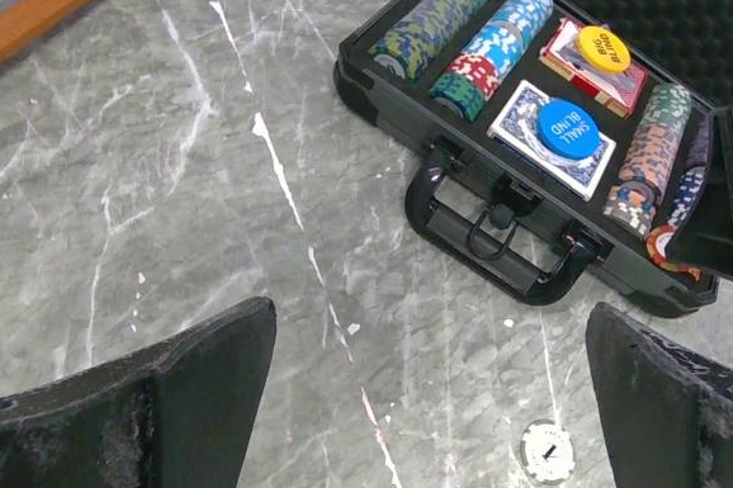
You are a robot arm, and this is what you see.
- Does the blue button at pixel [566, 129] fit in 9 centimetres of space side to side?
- Yes
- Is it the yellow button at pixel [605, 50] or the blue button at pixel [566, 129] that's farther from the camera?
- The yellow button
